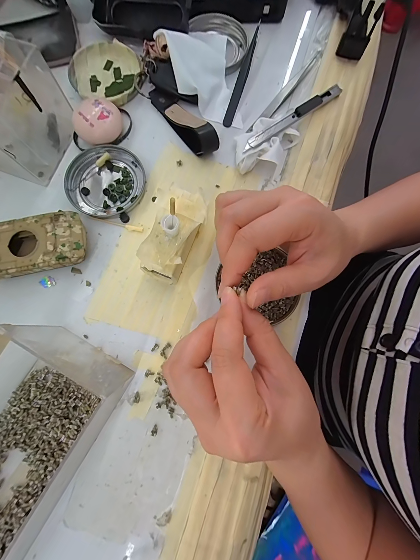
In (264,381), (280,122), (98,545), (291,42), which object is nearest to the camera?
(264,381)

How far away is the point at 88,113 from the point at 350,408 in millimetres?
377

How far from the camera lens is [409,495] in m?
0.151

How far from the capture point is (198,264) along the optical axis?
0.226 metres

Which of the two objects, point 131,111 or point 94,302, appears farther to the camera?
point 131,111

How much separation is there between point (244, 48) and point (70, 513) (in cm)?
50.3

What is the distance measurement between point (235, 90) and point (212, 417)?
1.070 ft

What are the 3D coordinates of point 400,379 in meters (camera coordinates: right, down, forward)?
(0.144, 0.075, 0.172)

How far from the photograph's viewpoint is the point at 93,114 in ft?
0.745

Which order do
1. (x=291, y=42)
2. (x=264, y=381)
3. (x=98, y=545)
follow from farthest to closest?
(x=291, y=42), (x=98, y=545), (x=264, y=381)

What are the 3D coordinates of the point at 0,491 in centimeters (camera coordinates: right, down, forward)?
(-17.1, 17.3, 18.6)

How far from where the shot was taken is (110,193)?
0.775 feet

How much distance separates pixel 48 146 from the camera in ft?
0.757

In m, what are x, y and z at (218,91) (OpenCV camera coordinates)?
(0.010, -0.215, 0.259)

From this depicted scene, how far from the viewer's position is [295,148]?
248 millimetres

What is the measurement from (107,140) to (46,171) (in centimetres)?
7.2

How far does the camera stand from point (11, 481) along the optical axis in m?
0.189

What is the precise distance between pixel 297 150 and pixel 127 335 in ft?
0.859

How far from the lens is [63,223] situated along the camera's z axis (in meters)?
0.209

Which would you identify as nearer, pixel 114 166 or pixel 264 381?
pixel 264 381

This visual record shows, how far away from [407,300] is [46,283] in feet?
1.056

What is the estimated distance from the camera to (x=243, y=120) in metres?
0.257

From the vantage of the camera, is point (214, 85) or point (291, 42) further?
point (291, 42)
